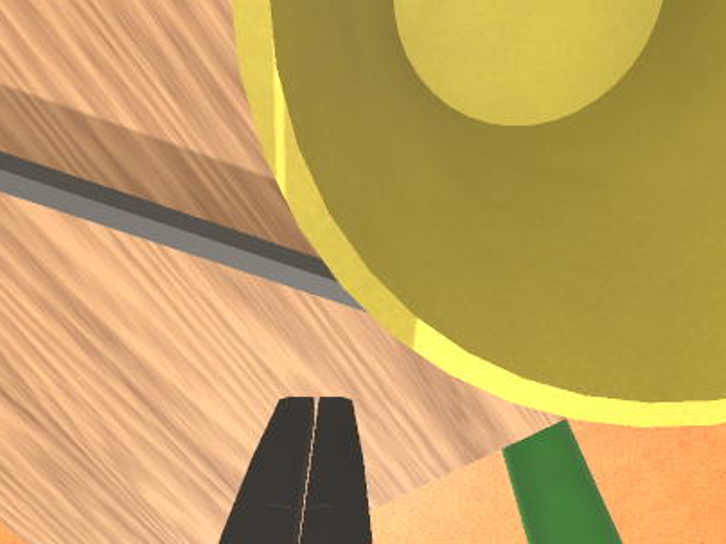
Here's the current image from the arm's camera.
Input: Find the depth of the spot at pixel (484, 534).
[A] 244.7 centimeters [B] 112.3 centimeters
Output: [B]
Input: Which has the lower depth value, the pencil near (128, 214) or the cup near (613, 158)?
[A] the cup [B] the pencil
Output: [A]
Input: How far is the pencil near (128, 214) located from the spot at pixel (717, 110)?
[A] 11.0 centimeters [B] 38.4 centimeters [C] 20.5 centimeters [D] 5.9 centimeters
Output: [A]
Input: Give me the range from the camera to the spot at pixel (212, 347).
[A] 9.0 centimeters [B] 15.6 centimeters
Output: [B]
